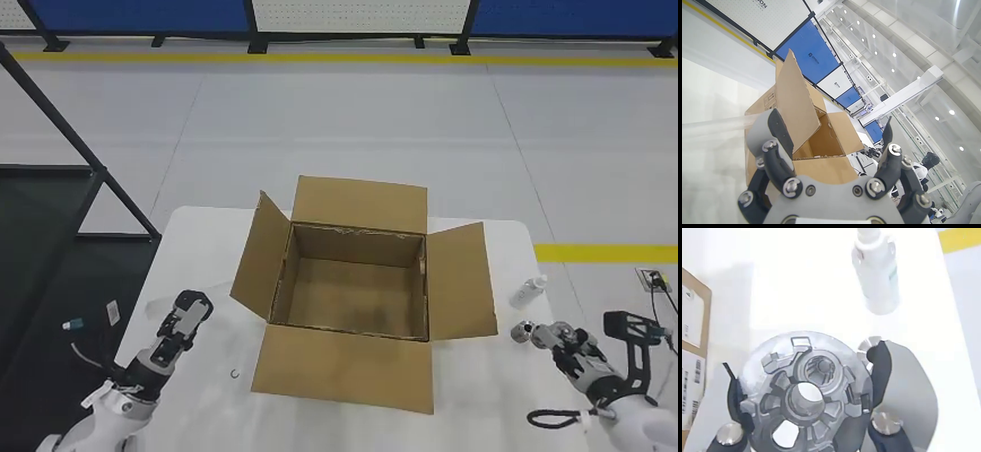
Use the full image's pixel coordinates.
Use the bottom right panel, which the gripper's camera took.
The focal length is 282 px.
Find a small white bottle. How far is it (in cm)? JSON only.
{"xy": [878, 270], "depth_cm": 24.7}
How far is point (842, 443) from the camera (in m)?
0.110
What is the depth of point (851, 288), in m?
0.347
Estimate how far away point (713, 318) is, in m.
0.410
